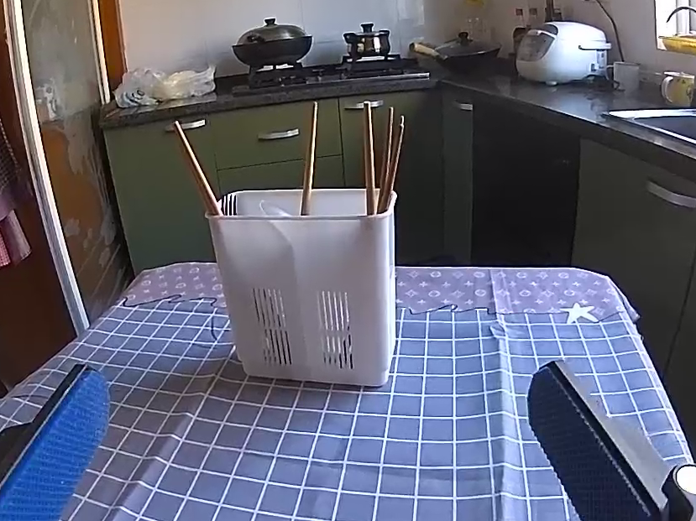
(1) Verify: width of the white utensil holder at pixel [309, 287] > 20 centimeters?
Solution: No.
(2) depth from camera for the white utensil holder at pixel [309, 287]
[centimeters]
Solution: 39.8 centimeters, roughly.
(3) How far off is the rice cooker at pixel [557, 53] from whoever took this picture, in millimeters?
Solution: Close to 1470 millimeters.
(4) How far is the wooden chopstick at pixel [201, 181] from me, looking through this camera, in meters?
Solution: I'd say 0.388 meters.
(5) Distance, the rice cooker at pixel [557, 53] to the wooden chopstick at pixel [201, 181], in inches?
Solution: I get 58.7 inches.
